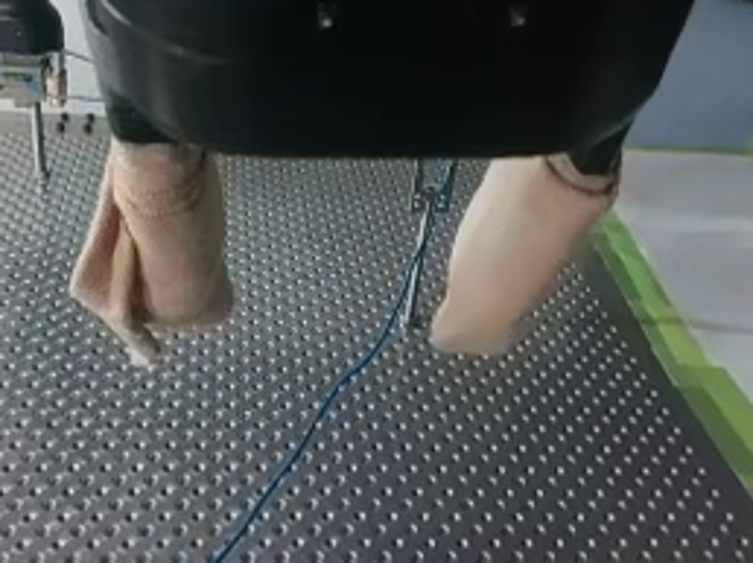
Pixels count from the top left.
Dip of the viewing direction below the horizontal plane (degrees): 33
